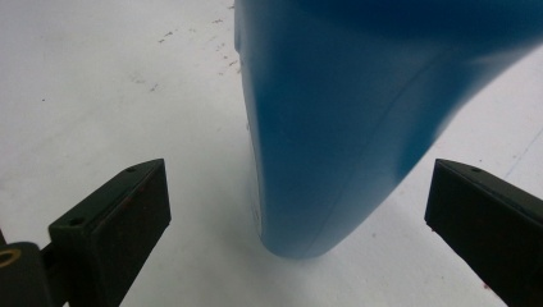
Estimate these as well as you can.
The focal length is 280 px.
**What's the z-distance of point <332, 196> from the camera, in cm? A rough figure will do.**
7 centimetres

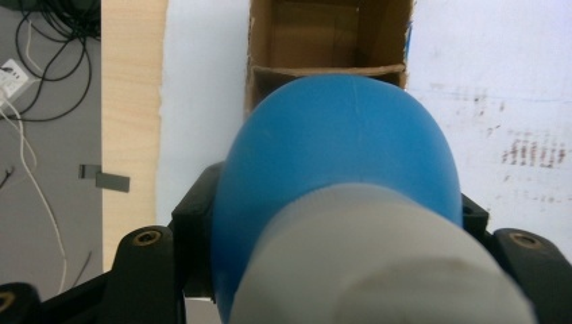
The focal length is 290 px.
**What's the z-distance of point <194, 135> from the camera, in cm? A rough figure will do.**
36 centimetres

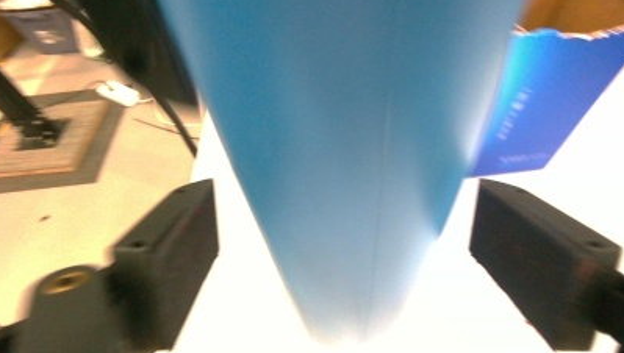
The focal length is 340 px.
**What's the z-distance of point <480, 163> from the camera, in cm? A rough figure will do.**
33 centimetres

